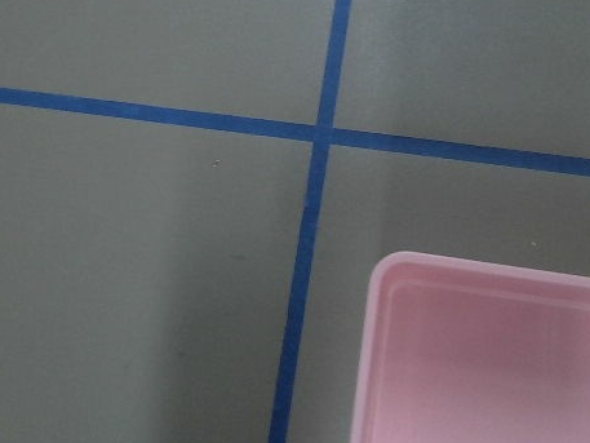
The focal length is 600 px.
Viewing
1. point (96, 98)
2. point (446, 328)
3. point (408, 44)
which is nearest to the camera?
point (446, 328)

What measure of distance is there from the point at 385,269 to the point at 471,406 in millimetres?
132

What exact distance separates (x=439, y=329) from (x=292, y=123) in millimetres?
147

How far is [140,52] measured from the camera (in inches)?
14.75

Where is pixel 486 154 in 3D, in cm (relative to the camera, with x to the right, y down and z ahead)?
(11.0, -3.9, 34.0)

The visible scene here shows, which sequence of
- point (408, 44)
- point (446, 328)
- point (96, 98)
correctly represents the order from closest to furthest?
1. point (446, 328)
2. point (408, 44)
3. point (96, 98)

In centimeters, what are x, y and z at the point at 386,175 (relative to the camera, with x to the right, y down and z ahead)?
(5.4, -2.7, 34.7)

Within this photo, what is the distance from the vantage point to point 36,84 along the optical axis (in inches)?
15.04

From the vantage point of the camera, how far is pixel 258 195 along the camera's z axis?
0.356m

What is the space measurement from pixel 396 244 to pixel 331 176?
0.182ft

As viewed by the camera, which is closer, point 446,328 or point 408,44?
point 446,328

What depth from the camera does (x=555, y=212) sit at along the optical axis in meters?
0.332

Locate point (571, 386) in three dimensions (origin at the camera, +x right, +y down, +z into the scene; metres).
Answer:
(0.149, 0.089, 0.320)

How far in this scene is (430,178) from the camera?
0.343 m

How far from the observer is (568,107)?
336 millimetres

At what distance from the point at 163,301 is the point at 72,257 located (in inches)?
2.47

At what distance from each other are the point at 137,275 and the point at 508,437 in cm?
22.8

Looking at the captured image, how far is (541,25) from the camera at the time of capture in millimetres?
343

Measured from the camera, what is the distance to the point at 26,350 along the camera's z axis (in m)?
0.365

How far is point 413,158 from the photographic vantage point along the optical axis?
1.134 feet

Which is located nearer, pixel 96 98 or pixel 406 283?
pixel 406 283

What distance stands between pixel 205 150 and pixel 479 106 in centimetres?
16.5

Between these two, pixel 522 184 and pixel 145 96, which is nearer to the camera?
pixel 522 184
